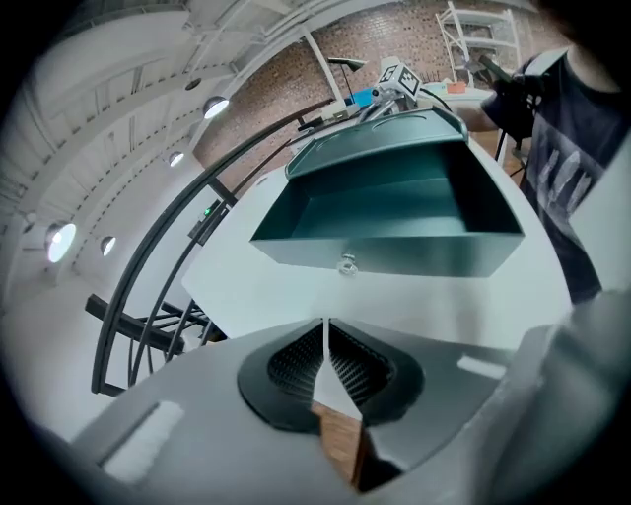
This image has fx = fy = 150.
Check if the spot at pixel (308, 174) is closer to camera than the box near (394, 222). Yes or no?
no
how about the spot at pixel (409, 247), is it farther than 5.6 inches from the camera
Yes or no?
no
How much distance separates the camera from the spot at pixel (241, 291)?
approx. 21.8 centimeters
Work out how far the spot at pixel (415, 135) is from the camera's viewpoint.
approx. 12.2 centimeters
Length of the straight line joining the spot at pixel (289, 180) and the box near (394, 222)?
approx. 16.9 centimeters
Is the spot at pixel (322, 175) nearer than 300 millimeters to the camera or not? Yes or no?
yes
